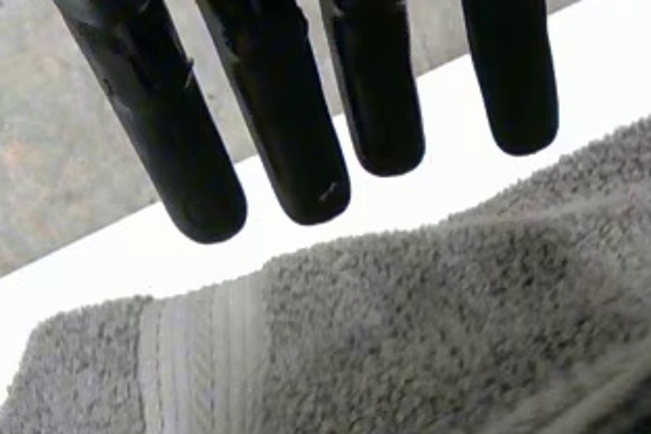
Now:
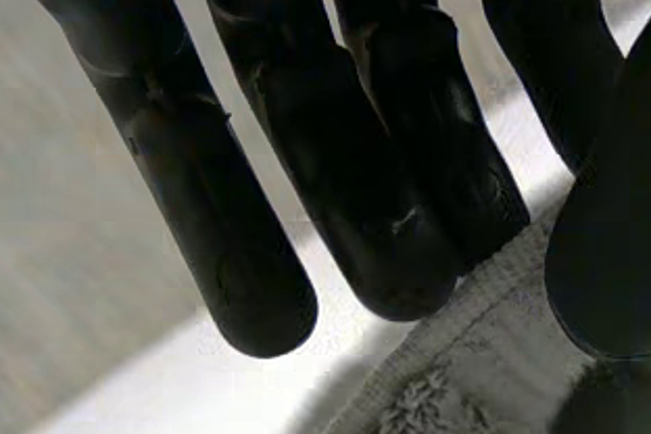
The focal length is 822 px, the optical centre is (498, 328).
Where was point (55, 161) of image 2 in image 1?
out of view
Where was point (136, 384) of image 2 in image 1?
out of view
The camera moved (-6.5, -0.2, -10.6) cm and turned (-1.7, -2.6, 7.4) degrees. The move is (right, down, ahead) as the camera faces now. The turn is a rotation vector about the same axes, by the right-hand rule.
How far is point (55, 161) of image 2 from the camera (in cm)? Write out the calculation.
Match in image 1: out of view, so can't triangulate
Depth ≈ 61.0 cm
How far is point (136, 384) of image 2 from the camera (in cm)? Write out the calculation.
Match in image 1: out of view, so can't triangulate
Depth ≈ 62.5 cm
